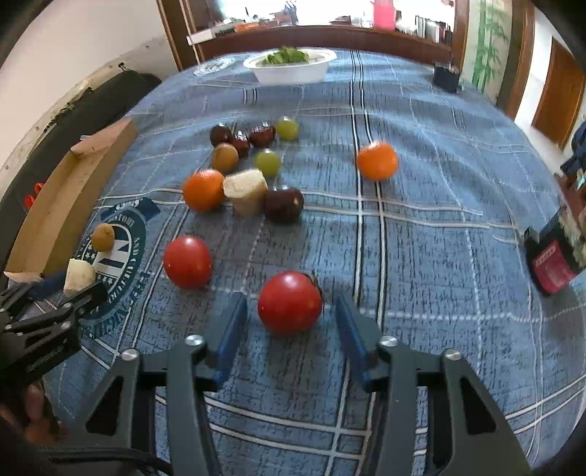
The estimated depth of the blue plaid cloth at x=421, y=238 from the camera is 14.1 cm.
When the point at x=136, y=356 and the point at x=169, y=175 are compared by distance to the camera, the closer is the point at x=136, y=356.
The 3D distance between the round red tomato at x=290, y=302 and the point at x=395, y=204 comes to 11.3 cm.
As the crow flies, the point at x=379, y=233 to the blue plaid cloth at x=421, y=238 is 3.2 cm.
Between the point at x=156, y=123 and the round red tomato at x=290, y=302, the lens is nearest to the round red tomato at x=290, y=302.
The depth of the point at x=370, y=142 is 20.3 cm.
